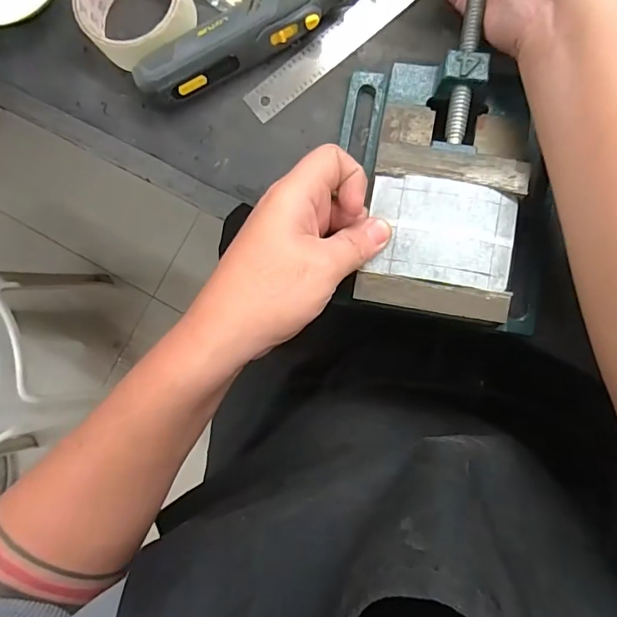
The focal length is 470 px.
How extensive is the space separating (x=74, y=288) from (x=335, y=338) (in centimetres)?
75.0

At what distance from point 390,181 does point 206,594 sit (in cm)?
25.8

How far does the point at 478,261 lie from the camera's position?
30.9cm

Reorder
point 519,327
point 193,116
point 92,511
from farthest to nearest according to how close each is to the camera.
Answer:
point 193,116 → point 519,327 → point 92,511

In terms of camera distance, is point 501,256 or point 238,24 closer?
point 501,256

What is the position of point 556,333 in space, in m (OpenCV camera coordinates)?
(0.180, 0.018, 0.340)

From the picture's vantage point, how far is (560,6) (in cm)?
26.3

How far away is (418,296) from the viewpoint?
0.313 meters

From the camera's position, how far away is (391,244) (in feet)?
1.036

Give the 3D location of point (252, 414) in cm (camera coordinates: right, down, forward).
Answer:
(-6.1, 11.6, 52.9)

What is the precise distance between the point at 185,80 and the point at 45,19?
149mm

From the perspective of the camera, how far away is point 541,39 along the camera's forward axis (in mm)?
275

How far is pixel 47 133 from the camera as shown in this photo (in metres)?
1.240

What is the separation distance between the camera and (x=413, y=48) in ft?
1.246

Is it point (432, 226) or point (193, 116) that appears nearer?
point (432, 226)

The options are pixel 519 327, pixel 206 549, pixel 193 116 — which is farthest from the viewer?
pixel 193 116

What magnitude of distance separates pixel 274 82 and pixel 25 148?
3.806ft

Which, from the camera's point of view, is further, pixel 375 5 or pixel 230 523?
pixel 375 5

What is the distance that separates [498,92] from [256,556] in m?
0.334

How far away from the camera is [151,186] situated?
120.2 centimetres

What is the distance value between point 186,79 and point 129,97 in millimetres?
70

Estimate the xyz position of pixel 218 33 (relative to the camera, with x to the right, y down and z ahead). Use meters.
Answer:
(-0.067, -0.207, 0.353)

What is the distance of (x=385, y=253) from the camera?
317 mm
